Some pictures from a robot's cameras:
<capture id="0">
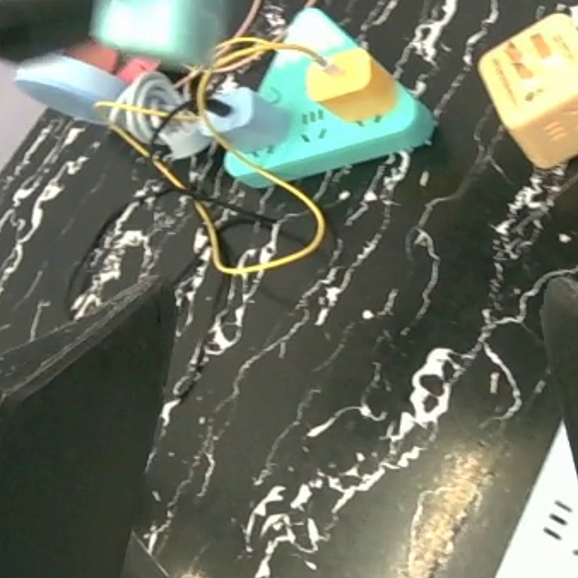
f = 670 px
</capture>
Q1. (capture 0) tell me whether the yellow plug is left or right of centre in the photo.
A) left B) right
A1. B) right

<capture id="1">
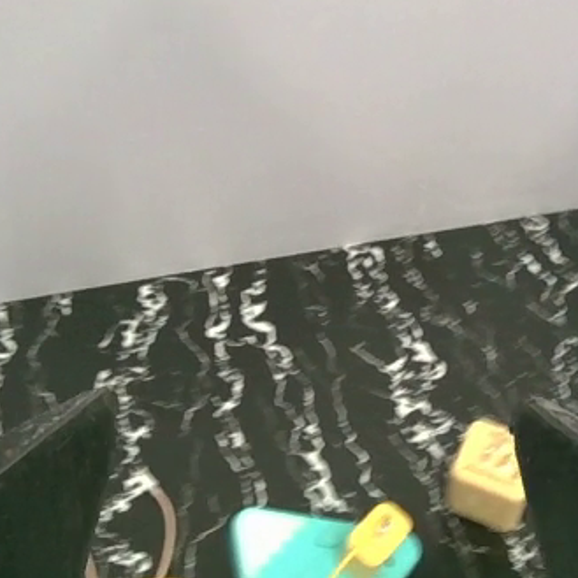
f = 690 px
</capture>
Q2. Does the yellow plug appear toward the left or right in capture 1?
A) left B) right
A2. B) right

